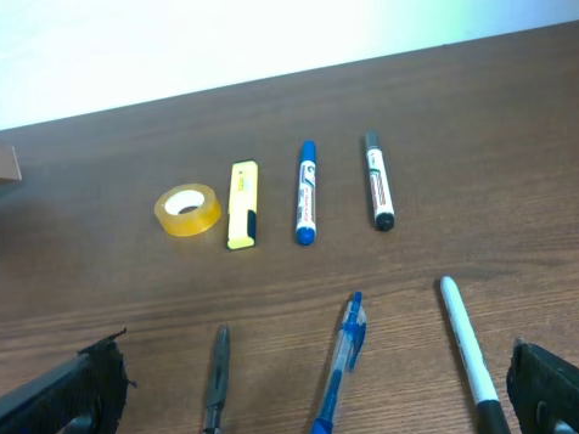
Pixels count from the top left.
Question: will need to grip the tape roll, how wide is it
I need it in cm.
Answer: 5.3

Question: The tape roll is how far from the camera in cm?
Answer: 34.7

